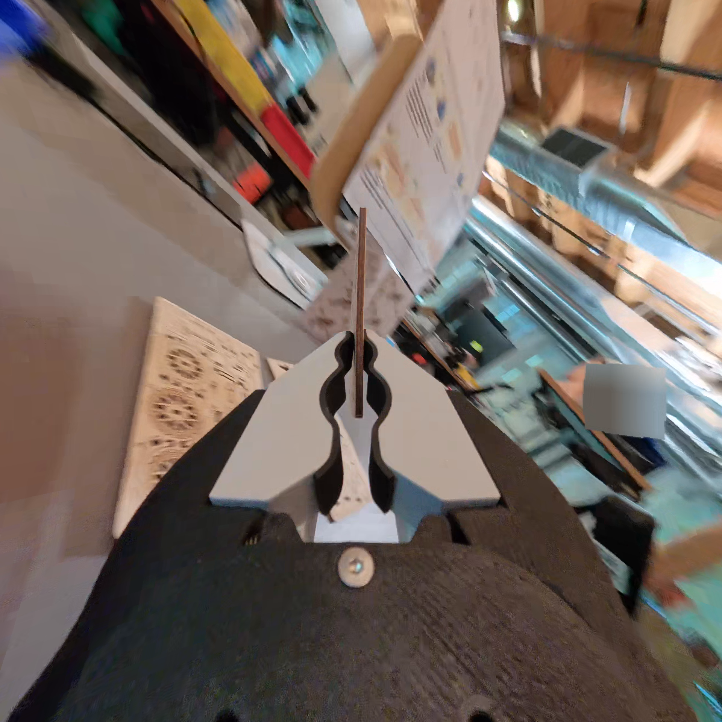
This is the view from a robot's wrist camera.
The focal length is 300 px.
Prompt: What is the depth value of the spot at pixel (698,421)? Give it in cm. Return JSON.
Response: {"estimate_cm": 396.3}

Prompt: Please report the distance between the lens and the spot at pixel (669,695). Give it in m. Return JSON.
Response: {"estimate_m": 0.041}

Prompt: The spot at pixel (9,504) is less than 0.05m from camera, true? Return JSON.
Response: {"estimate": false}

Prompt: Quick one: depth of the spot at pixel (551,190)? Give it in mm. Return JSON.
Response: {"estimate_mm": 3178}

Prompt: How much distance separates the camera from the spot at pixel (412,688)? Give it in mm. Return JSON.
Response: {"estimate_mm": 39}

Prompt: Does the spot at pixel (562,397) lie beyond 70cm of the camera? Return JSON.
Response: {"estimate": true}

